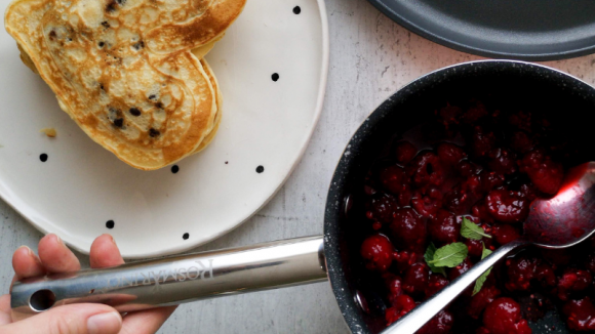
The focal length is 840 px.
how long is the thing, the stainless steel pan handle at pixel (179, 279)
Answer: 146 millimeters
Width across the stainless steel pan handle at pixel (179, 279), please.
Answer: 20 millimeters
